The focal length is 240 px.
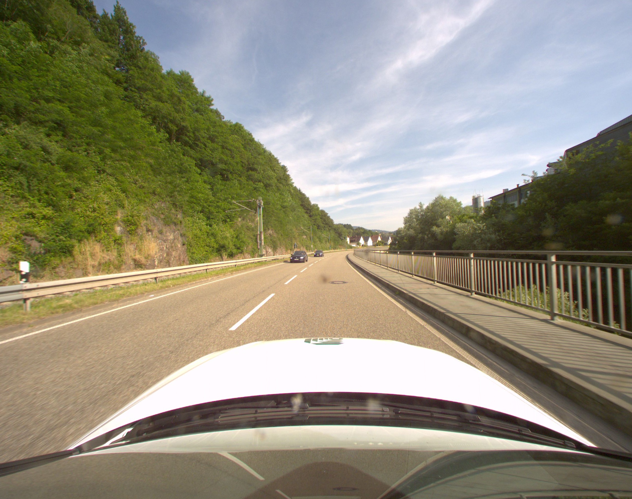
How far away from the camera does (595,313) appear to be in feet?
11.4

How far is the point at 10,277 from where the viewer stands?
1153 centimetres

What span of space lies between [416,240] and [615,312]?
2481 inches

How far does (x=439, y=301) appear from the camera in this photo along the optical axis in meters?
5.85

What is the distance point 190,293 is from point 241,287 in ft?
6.24

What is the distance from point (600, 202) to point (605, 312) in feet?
87.5

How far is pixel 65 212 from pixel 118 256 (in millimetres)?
4039

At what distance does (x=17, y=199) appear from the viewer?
12.9 metres

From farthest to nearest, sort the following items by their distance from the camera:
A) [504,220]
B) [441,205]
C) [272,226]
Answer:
1. [272,226]
2. [441,205]
3. [504,220]

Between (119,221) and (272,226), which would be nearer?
(119,221)

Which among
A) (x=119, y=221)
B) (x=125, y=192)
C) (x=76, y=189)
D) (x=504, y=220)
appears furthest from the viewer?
(x=504, y=220)

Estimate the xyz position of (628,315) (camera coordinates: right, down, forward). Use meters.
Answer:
(4.04, 0.87, 3.10)

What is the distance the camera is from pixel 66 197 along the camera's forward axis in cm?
1349

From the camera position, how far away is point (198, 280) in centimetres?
1140

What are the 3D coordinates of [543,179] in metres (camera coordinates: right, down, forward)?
(29.34, -8.95, 31.12)

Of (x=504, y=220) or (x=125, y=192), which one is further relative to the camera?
(x=504, y=220)

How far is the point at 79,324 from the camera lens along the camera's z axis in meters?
5.01

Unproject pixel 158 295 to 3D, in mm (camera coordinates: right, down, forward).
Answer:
(-5594, 1610, 8159)

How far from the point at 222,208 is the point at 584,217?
42.7 meters

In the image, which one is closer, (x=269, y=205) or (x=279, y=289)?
(x=279, y=289)

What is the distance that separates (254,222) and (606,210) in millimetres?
48624

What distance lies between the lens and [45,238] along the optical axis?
13082 mm

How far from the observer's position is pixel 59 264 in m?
13.5
